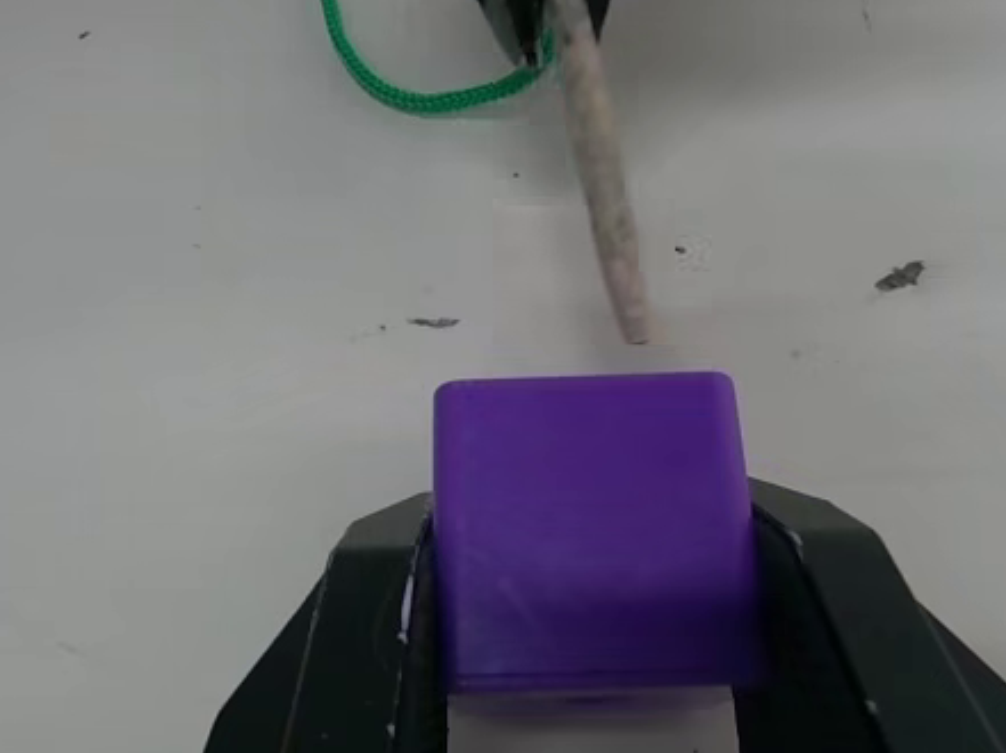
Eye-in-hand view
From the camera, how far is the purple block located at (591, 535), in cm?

Roughly 7.9 cm.

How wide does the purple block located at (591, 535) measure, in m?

About 0.028 m, judging by the image.

